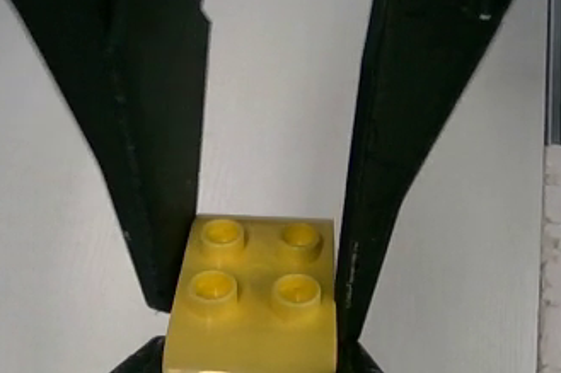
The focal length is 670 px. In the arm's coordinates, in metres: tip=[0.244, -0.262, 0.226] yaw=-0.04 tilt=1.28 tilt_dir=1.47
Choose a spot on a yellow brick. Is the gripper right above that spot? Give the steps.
Yellow brick: pixel (249, 348)
Spot straight below the gripper: (246, 353)
Gap right in the picture ≈ -0.005 m
Gap up in the picture ≈ -0.008 m
Picture right, in the arm's axes = (cos(yaw), sin(yaw)) = (cos(-0.04), sin(-0.04)) = (0.999, -0.040)
Picture up, in the arm's axes = (-sin(yaw), cos(yaw)) = (0.040, 0.999)
Move = gap right × picture right + gap up × picture up = -0.005 × (0.999, -0.040) + (-0.008) × (0.040, 0.999) = (-0.005, -0.008) m
New position = tip + move = (0.244, -0.262) + (-0.005, -0.008) = (0.239, -0.270) m
Length of the move = √((-0.005)² + (-0.008)²) = 0.009 m
Lined up (within 0.02 m)? 0.009 < 0.02, so yes
